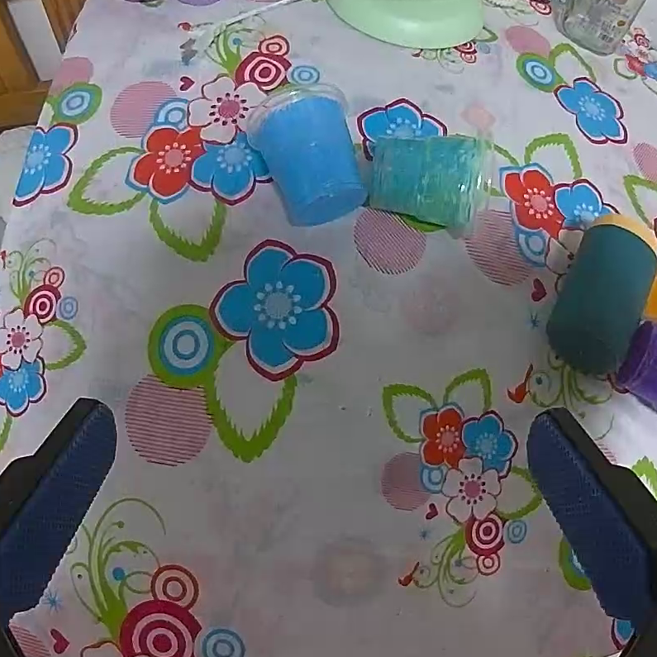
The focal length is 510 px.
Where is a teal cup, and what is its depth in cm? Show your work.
Pixel: (430, 179)
Opposite edges: (424, 223), (436, 136)
Apparent size = sqrt((436 - 424)^2 + (223 - 136)^2) = 88 px
Real size: about 6.1 cm
Distance = focal length * real size / apparent size = 510 * 6.1 / 88 = 35.4 cm
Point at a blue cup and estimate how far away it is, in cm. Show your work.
Pixel: (308, 167)
Opposite edges: (265, 165), (353, 143)
Apparent size = sqrt((353 - 265)^2 + (165 - 143)^2) = 91 px
Real size: about 6.1 cm
Distance = focal length * real size / apparent size = 510 * 6.1 / 91 = 34.2 cm
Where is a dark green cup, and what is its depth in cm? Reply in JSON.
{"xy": [598, 303], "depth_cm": 30.2}
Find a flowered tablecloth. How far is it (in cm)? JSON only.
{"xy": [297, 559], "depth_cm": 26.8}
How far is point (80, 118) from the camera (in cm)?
40.0
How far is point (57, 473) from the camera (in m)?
0.080
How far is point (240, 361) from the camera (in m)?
0.321
